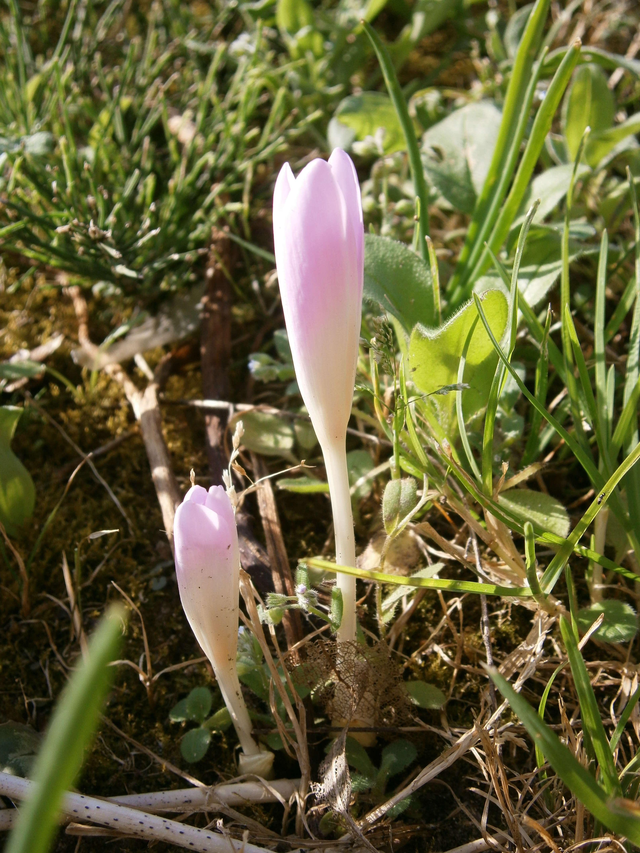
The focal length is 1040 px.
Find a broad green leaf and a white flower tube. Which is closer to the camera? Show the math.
Broad green leaf: at (448, 353), depth ≈ 27.8 cm
White flower tube: at (324, 322), depth ≈ 22.5 cm
Comparison: 22.5 < 27.8
Closer: white flower tube
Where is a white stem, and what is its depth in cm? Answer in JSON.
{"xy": [343, 533], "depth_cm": 24.5}
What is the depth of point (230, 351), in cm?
36.3
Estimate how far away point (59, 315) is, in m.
0.383
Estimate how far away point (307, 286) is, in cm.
22.1
